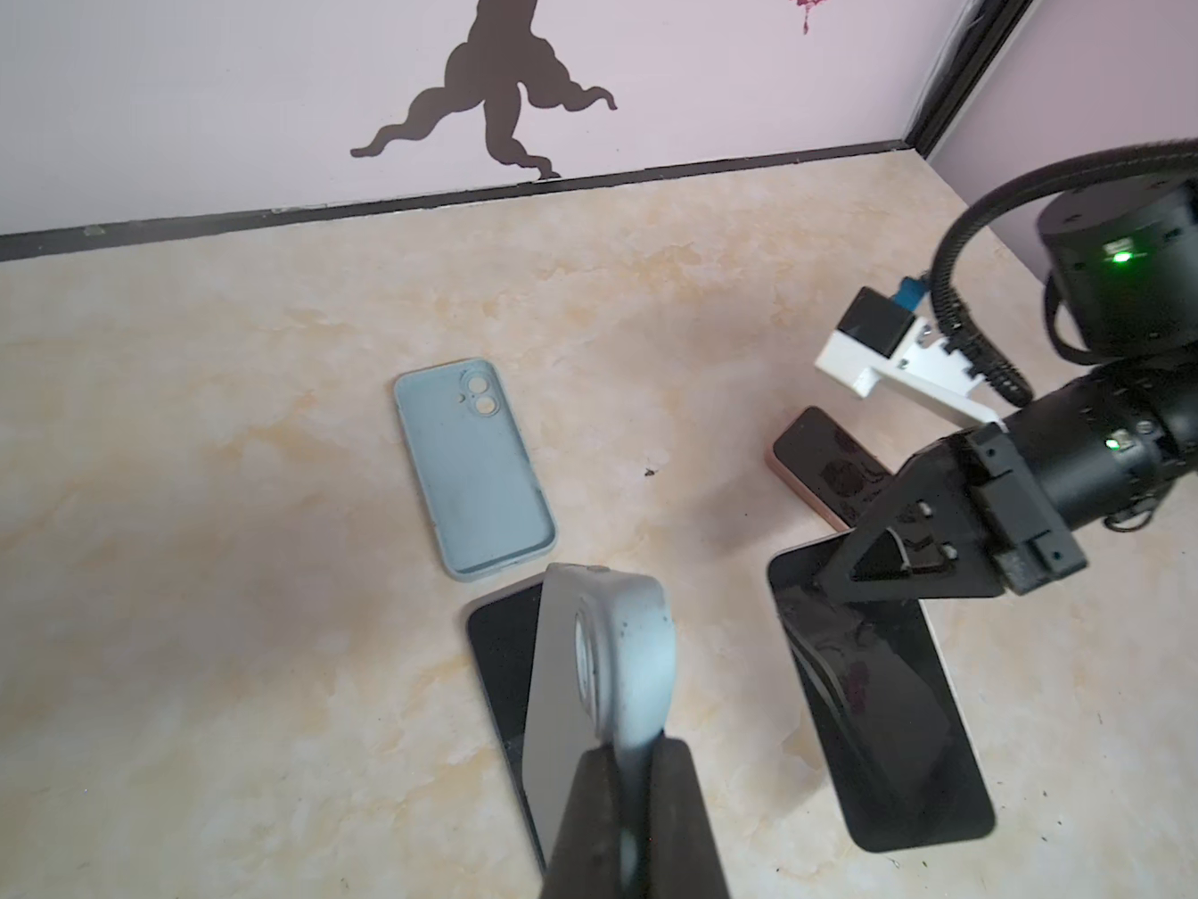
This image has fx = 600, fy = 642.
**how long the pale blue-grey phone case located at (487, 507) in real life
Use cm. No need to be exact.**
Probably 15cm.

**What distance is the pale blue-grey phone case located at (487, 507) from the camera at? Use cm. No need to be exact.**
I'd say 40cm.

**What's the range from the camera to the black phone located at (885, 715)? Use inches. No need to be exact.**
It's 12in away.

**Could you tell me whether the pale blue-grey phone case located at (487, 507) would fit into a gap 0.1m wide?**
Yes.

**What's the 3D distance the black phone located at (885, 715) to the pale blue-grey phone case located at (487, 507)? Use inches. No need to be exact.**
Estimated: 10in.

